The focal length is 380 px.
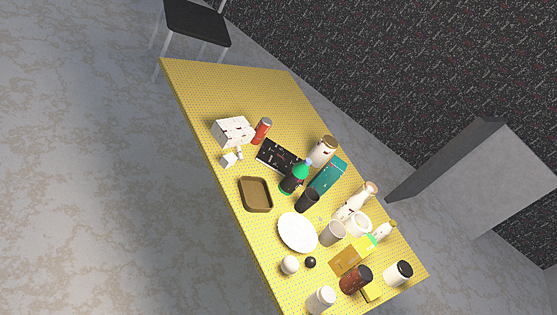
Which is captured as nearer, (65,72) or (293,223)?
(293,223)

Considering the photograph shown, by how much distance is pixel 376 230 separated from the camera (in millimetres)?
1599

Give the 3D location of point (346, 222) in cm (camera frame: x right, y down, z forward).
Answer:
(28.9, 27.5, 160.8)

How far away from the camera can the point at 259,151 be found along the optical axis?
1627 mm

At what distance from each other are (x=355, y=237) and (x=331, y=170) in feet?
1.05

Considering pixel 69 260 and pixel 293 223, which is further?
pixel 69 260

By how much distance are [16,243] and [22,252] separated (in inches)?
1.82

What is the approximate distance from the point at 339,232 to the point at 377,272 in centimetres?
24.0

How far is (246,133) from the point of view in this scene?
5.166 ft

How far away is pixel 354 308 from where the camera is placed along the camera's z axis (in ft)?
4.42

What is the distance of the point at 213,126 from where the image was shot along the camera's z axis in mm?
1553

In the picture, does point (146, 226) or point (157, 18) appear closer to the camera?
point (146, 226)

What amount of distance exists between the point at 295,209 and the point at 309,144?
17.80 inches

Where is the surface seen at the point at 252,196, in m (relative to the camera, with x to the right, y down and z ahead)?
(-0.100, 0.150, 1.451)

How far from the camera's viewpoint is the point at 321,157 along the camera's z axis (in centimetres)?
171.5

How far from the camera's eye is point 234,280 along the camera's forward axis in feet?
6.39

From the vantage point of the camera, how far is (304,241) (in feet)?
4.70
